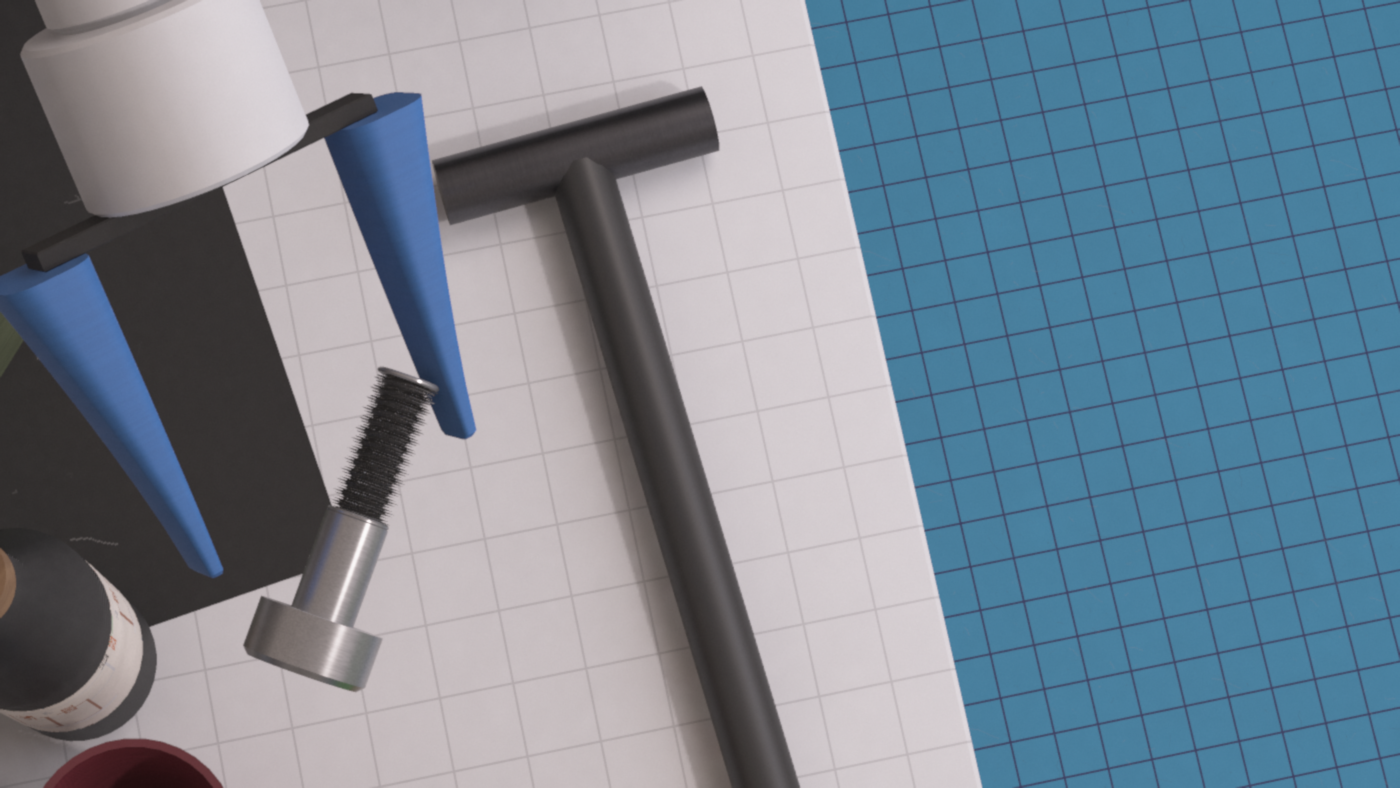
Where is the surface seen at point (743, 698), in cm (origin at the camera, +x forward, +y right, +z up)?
(113.4, 1.6, -11.4)

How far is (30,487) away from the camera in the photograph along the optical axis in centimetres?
116.4

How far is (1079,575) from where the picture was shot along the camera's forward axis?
204.5 centimetres

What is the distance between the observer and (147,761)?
1.072 metres

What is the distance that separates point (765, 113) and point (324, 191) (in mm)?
178

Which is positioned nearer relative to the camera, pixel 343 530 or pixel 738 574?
pixel 343 530

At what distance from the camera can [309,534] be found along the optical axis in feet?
3.823

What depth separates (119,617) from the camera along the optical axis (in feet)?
3.479

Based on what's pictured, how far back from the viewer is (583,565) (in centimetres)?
116.7

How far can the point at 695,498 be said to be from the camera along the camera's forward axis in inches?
45.26

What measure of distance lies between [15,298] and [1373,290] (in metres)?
1.435

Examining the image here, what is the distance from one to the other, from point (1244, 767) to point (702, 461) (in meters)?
0.948

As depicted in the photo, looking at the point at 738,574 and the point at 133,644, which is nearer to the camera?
the point at 133,644

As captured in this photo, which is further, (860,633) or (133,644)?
(860,633)

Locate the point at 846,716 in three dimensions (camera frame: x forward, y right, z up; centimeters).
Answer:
(116.0, 5.6, -12.4)

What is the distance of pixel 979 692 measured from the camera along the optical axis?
2026mm

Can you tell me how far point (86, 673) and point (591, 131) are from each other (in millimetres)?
299
